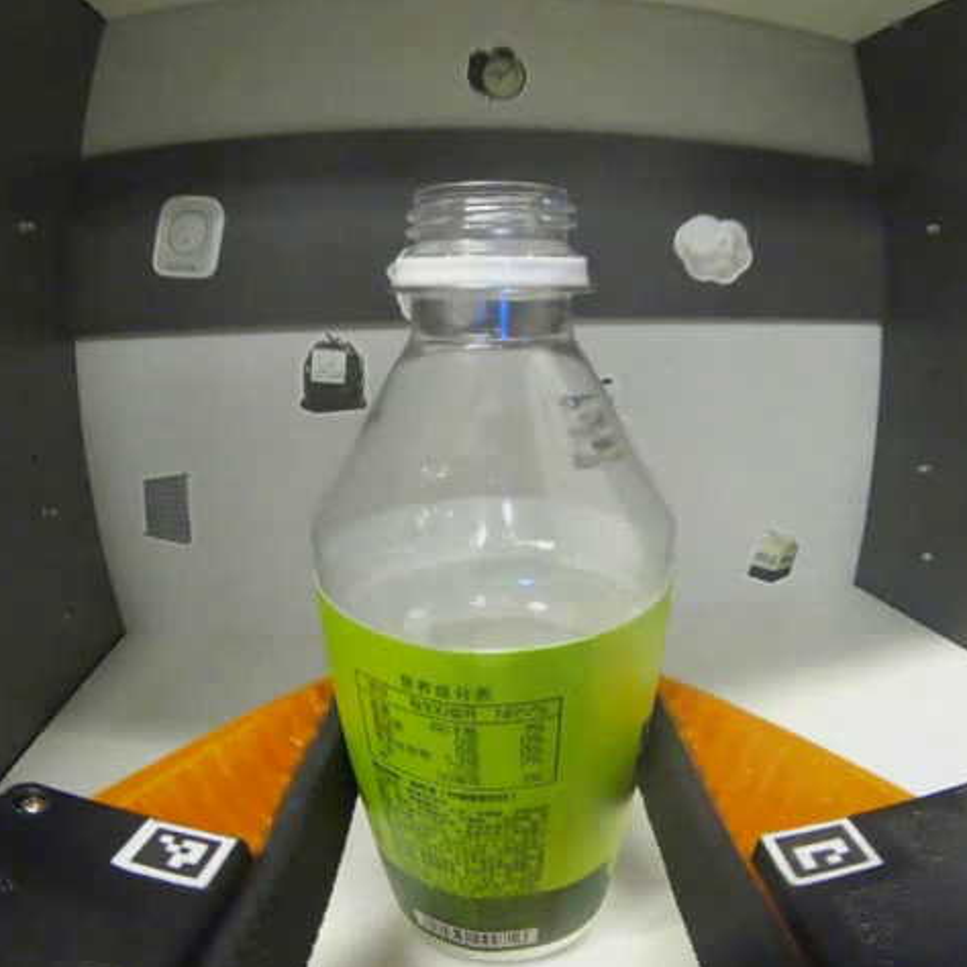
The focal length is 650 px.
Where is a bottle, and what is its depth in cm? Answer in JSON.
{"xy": [488, 525], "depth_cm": 9.0}
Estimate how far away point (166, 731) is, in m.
0.245
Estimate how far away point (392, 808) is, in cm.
10.1
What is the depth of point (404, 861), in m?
0.106
